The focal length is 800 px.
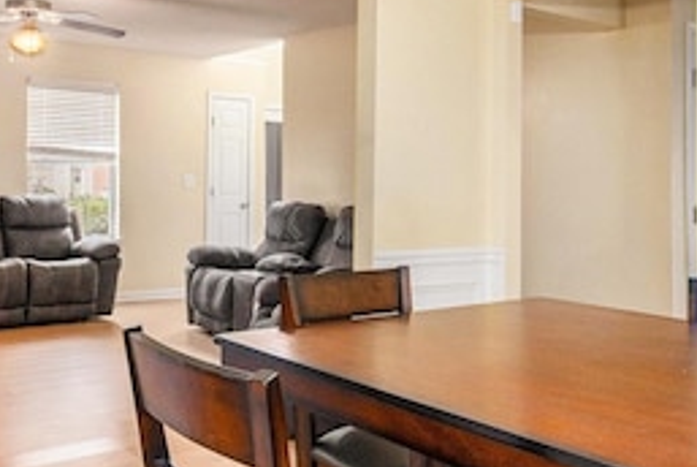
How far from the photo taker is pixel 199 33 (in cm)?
688

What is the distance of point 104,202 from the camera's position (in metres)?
7.83

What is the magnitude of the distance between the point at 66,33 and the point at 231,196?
2362mm

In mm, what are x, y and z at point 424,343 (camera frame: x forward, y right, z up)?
(1729, 161, -232)

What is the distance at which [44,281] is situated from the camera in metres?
6.41

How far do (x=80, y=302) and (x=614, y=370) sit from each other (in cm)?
579

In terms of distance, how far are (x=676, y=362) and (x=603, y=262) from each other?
329 centimetres

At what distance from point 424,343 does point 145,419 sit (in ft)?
2.11

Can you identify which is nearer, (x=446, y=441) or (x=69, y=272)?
(x=446, y=441)

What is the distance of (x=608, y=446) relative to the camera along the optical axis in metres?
1.05

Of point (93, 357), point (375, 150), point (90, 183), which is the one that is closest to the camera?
point (375, 150)

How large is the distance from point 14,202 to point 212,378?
20.6ft

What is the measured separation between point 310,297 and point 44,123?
6.11 m

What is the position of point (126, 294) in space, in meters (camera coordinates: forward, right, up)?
(7.80, -2.17, -0.58)

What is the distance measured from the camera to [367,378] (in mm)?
1405

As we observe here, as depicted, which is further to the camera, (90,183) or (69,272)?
(90,183)

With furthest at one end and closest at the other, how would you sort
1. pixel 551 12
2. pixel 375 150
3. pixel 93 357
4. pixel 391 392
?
pixel 93 357
pixel 551 12
pixel 375 150
pixel 391 392

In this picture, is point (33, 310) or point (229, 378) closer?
point (229, 378)

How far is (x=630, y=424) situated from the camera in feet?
3.77

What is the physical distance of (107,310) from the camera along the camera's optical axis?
22.6 feet

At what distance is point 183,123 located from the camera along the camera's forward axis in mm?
8097

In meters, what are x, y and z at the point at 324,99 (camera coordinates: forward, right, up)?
(6.53, -0.21, 1.12)

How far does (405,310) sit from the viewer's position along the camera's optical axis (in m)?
2.25
